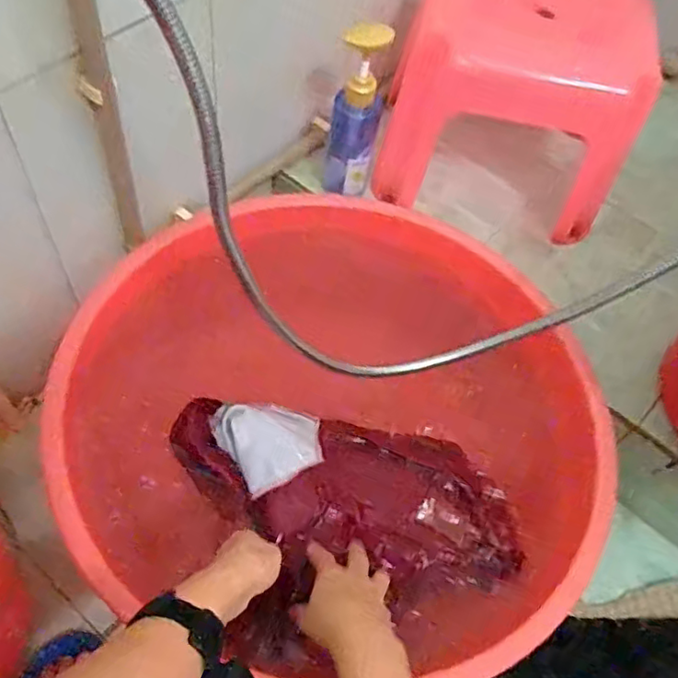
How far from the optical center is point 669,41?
1.247m

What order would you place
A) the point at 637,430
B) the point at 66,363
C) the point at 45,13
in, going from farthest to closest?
the point at 637,430, the point at 66,363, the point at 45,13

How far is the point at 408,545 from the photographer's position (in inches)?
23.36

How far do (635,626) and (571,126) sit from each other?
60.0 cm

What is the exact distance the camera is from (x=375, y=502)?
1.989 ft

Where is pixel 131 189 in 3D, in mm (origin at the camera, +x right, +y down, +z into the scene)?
(-232, -156, 683)

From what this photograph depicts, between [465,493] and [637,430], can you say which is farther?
[637,430]

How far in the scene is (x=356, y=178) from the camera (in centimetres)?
85.2

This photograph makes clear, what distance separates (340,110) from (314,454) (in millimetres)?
446

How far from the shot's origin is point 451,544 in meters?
0.596

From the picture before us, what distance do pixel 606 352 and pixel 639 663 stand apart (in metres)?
0.367

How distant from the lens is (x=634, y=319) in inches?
28.99

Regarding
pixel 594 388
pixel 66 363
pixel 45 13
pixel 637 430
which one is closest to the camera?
pixel 45 13

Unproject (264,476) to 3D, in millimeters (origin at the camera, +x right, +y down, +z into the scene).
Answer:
(-79, 146, 602)

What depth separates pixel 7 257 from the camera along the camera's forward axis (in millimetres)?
619

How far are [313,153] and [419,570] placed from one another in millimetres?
600

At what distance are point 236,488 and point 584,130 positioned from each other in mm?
585

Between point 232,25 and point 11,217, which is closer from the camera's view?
point 11,217

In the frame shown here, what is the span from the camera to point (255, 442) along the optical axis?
0.616m

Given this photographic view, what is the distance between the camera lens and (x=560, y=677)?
0.663 m

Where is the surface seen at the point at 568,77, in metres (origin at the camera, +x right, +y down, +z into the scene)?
(0.253, -0.282, 0.786)

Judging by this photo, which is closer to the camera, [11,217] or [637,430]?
[11,217]

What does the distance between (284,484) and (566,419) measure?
0.303 meters
